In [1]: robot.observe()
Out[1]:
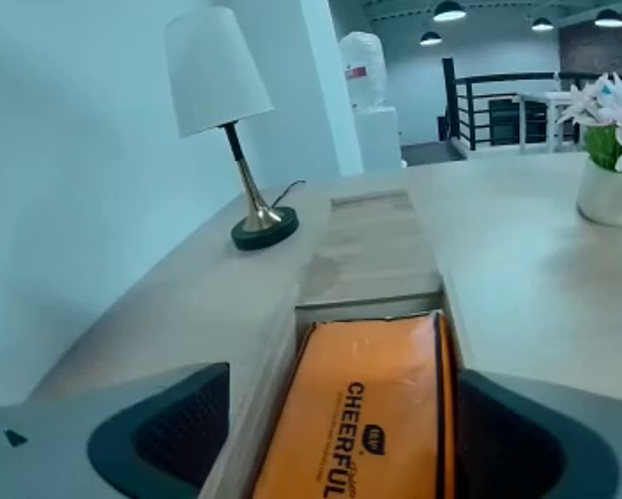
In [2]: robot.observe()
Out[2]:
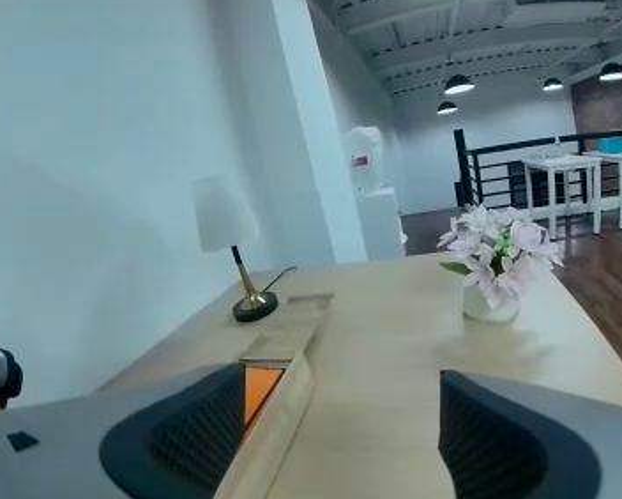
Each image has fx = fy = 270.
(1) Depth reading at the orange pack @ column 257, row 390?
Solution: About 337 mm
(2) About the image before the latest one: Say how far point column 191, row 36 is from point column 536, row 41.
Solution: About 6232 mm
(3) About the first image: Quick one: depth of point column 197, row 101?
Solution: About 346 mm
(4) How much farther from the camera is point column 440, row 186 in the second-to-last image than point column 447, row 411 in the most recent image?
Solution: 409 mm
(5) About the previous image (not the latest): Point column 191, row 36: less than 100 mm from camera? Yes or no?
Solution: No
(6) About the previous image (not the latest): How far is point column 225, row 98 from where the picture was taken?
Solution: About 347 mm
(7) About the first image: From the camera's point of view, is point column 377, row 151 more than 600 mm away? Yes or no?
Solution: Yes
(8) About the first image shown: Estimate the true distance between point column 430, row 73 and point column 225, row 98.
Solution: About 5260 mm
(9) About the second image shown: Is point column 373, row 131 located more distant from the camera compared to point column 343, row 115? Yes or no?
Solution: No
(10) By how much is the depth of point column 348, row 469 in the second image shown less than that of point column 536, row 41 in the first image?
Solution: 2836 mm
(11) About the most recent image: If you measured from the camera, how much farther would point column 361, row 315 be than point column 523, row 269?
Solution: About 249 mm
